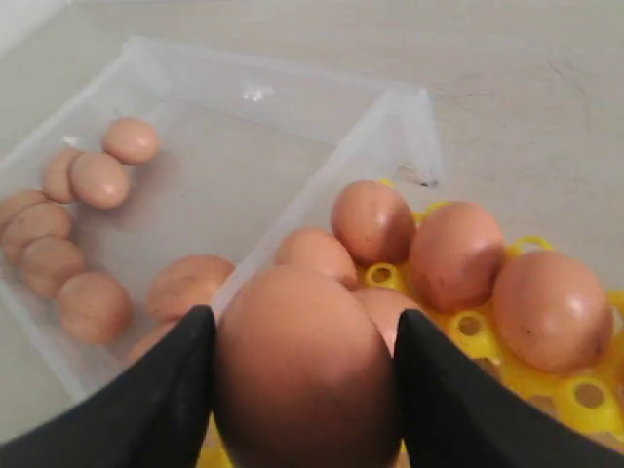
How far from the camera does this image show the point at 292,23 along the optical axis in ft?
1.79

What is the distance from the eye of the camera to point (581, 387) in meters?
0.17

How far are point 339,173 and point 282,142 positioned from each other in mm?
144

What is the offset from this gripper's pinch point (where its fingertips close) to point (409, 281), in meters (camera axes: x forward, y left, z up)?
(0.113, -0.049, -0.001)

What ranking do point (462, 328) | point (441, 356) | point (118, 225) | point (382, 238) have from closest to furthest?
point (441, 356) → point (462, 328) → point (382, 238) → point (118, 225)

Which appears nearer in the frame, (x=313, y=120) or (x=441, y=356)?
(x=441, y=356)

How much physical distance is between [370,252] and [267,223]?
0.405 feet

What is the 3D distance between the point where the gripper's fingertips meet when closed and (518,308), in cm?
9.9

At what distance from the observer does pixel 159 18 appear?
2.293ft

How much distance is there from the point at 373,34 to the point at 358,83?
189 millimetres

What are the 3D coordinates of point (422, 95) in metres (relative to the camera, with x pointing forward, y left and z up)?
(0.279, -0.065, 0.069)

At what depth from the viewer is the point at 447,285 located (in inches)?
8.26

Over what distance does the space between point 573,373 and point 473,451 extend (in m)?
0.13

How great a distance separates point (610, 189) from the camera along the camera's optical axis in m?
0.27

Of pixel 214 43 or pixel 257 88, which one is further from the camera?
pixel 214 43

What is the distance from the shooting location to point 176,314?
277 mm

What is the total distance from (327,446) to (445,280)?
134 millimetres

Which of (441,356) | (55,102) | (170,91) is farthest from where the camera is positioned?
(55,102)

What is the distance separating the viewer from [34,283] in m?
0.34

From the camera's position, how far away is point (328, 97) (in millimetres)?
339

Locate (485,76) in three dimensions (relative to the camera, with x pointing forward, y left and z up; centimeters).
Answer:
(37.3, -13.4, 10.6)

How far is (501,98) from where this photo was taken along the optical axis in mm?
350

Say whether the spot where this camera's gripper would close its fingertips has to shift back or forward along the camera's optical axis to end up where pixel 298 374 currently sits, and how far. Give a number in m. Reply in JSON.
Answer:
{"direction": "back", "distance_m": 0.029}

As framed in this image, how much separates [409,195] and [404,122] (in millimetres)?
54

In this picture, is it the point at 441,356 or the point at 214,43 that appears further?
the point at 214,43

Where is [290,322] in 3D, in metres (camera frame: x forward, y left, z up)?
(0.097, 0.004, -0.022)

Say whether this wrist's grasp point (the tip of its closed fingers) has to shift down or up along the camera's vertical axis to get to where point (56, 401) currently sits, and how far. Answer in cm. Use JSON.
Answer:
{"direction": "down", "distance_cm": 8.8}
